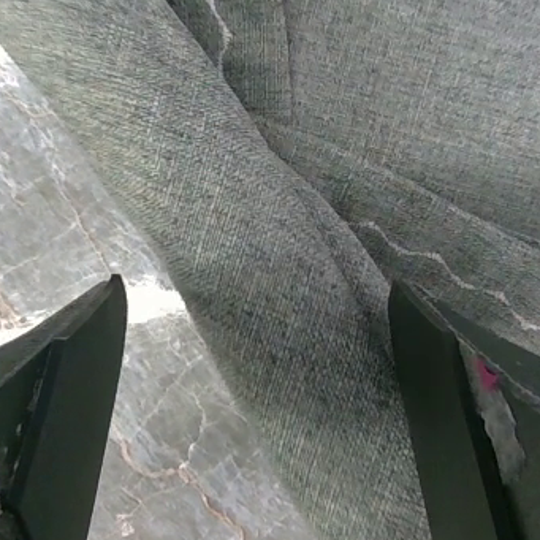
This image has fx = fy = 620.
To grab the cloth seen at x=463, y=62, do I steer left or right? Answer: It's right for the cloth seen at x=463, y=62.
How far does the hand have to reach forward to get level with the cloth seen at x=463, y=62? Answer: The cloth seen at x=463, y=62: 8.3 centimetres.
